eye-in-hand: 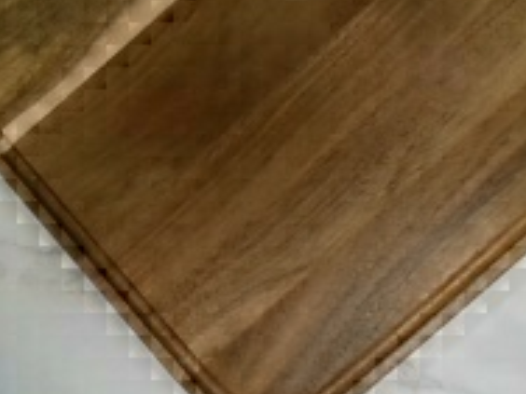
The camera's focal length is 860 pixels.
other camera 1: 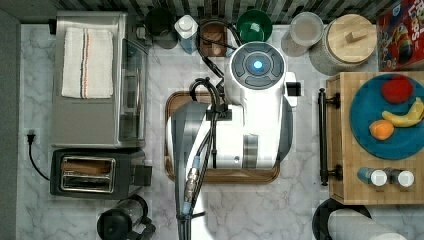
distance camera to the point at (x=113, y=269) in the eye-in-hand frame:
46.1 cm
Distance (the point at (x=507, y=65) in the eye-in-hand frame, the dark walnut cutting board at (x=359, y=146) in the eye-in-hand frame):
8.8 cm
